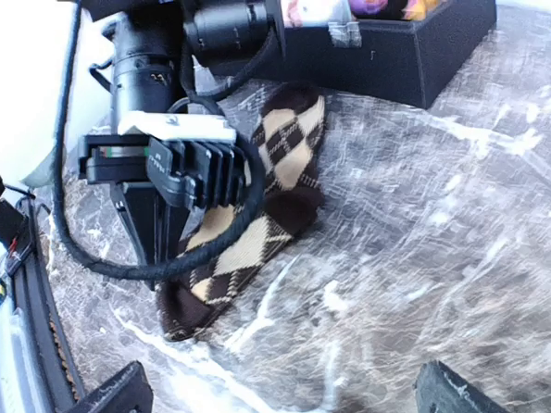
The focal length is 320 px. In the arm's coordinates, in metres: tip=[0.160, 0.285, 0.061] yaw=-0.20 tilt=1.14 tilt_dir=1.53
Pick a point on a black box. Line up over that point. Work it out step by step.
Black box: pixel (404, 62)
Spot straight below the gripper: (327, 400)
Offset right in the picture ≈ 0.093 m
Offset up in the picture ≈ 0.208 m
Picture right, in the arm's axes = (cos(yaw), sin(yaw)) = (cos(-0.20), sin(-0.20)) = (0.980, -0.199)
Picture up, in the arm's axes = (-sin(yaw), cos(yaw)) = (0.199, 0.980)
Move = offset right · picture right + offset up · picture up = 0.093 · (0.980, -0.199) + 0.208 · (0.199, 0.980) = (0.133, 0.185) m
Target = tip + move = (0.160, 0.285) + (0.133, 0.185) = (0.293, 0.470) m
Distance to move = √(0.133² + 0.185²) = 0.228 m
Lined up before the move (within 0.02 m)? 0.228 ≥ 0.02, so no
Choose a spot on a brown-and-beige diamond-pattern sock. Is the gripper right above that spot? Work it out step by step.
Brown-and-beige diamond-pattern sock: pixel (288, 134)
Spot straight below the gripper: (327, 400)
Offset right in the picture ≈ -0.014 m
Offset up in the picture ≈ 0.207 m
Picture right, in the arm's axes = (cos(yaw), sin(yaw)) = (cos(-0.20), sin(-0.20)) = (0.980, -0.199)
Picture up, in the arm's axes = (-sin(yaw), cos(yaw)) = (0.199, 0.980)
Move = offset right · picture right + offset up · picture up = -0.014 · (0.980, -0.199) + 0.207 · (0.199, 0.980) = (0.027, 0.206) m
Target = tip + move = (0.160, 0.285) + (0.027, 0.206) = (0.187, 0.491) m
Distance to move = √(0.027² + 0.206²) = 0.208 m
Lined up (within 0.02 m)? 0.208 ≥ 0.02, so no
